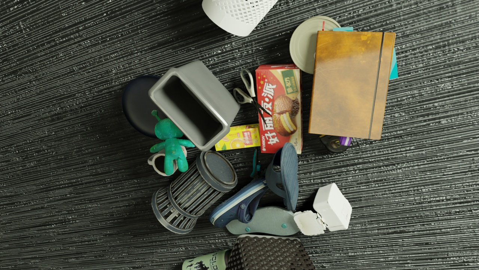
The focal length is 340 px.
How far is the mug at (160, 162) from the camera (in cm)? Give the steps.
Edges: (149, 164), (185, 146)
True size parallel to the image plane ≈ 12.3 cm
Size in the image = √((185 - 149)² + (164 - 146)²) = 40 px
Distance = focal length × true size / size in the image = 340 × 12.3 / 40 = 104.5 cm
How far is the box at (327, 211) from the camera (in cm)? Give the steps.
Edges: (293, 214), (351, 214)
True size parallel to the image plane ≈ 16.5 cm
Size in the image = 351 - 293 = 58 px
Distance = focal length × true size / size in the image = 340 × 16.5 / 58 = 96.7 cm
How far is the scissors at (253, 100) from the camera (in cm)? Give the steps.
Edges: (240, 71), (267, 126)
True size parallel to the image plane ≈ 15.9 cm
Size in the image = √((267 - 240)² + (126 - 71)²) = 61 px
Distance = focal length × true size / size in the image = 340 × 15.9 / 61 = 88.6 cm
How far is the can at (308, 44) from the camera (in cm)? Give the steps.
Edges: (329, 17), (299, 68)
True size parallel to the image plane ≈ 14.2 cm
Size in the image = √((329 - 299)² + (68 - 17)²) = 59 px
Distance = focal length × true size / size in the image = 340 × 14.2 / 59 = 81.8 cm
